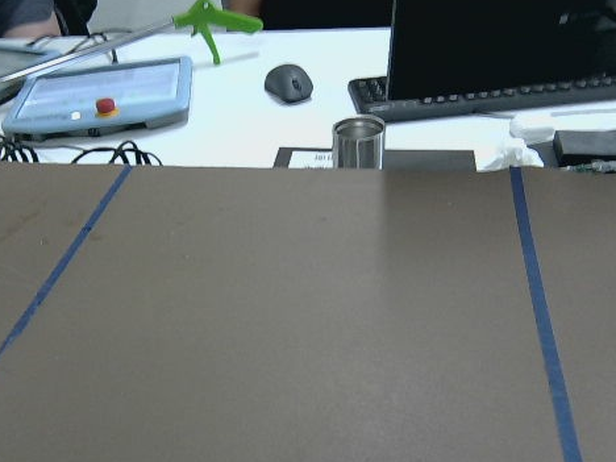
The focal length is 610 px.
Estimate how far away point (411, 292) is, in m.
0.48
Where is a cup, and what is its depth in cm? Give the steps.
Pixel: (356, 134)
Edge pixels: (333, 141), (383, 141)
Size in pixels = 383 - 333 = 50 px
Actual size: about 5.2 cm
Depth = focal length * actual size / size in pixels = 610 * 5.2 / 50 = 63.4 cm
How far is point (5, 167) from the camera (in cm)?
68.9
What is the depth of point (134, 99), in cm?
97.5
